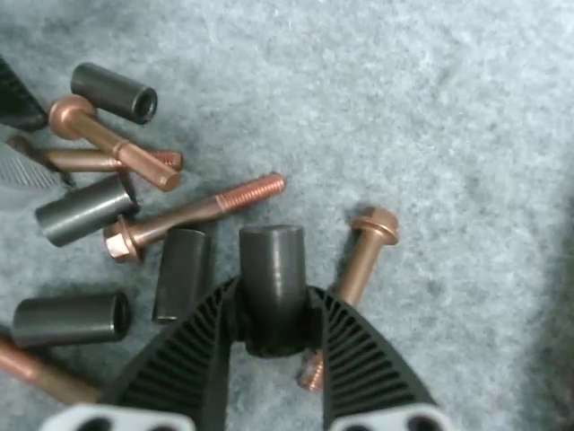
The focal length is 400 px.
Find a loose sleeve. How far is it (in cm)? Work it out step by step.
Position in the image: (181, 274)
Opposite edges: (159, 273), (212, 281)
Size in the image = sqrt((212 - 159)^2 + (281 - 273)^2) = 54 px
Physical size ≈ 2.0 cm
Distance from the camera = focal length * physical size / size in the image = 400 * 2.0 / 54 = 14.8 cm
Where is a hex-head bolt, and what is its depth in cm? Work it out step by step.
Position in the image: (193, 211)
Opposite edges: (106, 244), (263, 199)
Size in the image = sqrt((263 - 106)^2 + (244 - 199)^2) = 163 px
Physical size ≈ 6.2 cm
Distance from the camera = focal length * physical size / size in the image = 400 * 6.2 / 163 = 15.2 cm
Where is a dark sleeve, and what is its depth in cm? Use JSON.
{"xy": [271, 264], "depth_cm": 11.7}
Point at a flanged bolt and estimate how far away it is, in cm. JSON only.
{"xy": [360, 259], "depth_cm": 15.6}
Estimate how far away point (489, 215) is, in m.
0.175
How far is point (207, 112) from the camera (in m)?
0.189
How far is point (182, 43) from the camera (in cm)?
20.5
